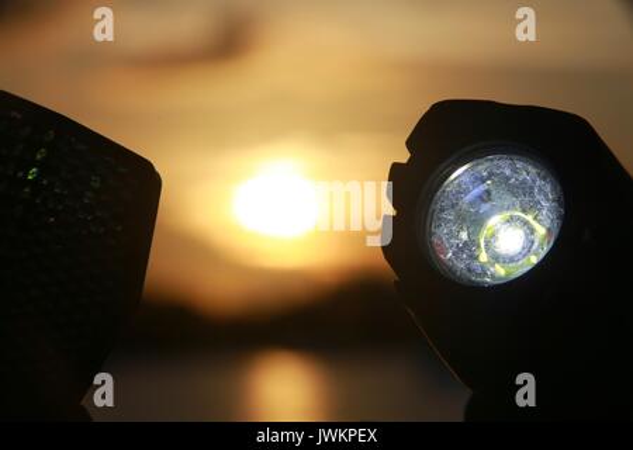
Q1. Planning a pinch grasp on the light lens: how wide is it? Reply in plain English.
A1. 22 mm wide.

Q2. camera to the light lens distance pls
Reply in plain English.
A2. Around 172 mm.

